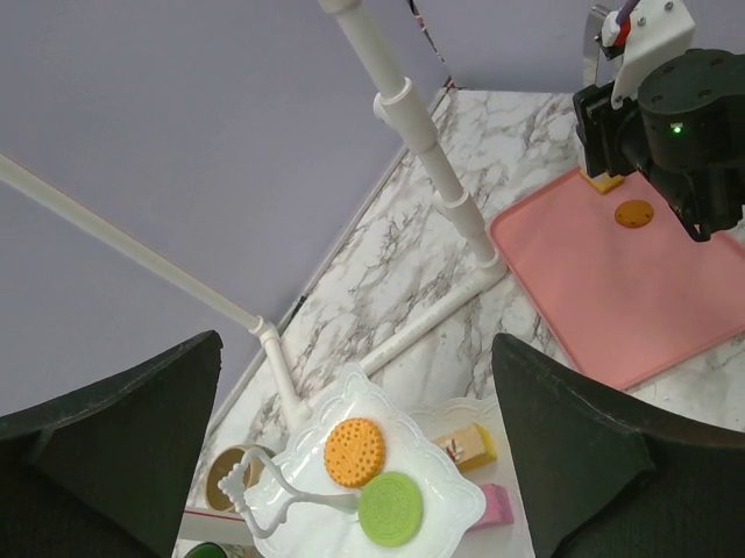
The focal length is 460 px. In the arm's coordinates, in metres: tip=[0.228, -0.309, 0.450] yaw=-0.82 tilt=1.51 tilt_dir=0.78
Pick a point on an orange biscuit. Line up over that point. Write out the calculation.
Orange biscuit: pixel (355, 444)
Where the gripper would land: (578, 523)
Error right in the image ≈ -0.105 m
Error up in the image ≈ 0.027 m
Image right, in the arm's axes = (cos(yaw), sin(yaw)) = (cos(-0.82), sin(-0.82)) = (0.682, -0.731)
Image up, in the arm's axes = (-sin(yaw), cos(yaw)) = (0.731, 0.682)
Move = error right × image right + error up × image up = -0.105 × (0.682, -0.731) + 0.027 × (0.731, 0.682) = (-0.052, 0.095) m
Target = tip + move = (0.228, -0.309) + (-0.052, 0.095) = (0.176, -0.214) m
Length of the move = √((-0.052)² + 0.095²) = 0.108 m
Lined up already (within 0.02 m)? 0.108 ≥ 0.02, so no
